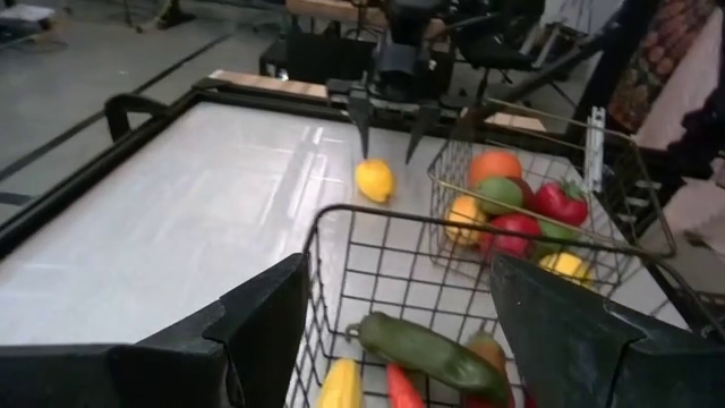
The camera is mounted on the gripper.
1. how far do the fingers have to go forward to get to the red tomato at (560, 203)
Estimated 34 cm.
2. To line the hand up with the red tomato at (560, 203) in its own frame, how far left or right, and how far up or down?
The gripper should go 23 cm right and 10 cm down.
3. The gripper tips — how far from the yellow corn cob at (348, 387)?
I estimate 19 cm.
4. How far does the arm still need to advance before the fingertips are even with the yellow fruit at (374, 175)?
39 cm ahead.
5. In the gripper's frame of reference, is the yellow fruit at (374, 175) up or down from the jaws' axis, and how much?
It's 7 cm down in the gripper's frame.
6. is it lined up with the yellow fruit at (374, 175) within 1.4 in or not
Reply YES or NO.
NO
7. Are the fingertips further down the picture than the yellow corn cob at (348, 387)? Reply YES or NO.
NO.
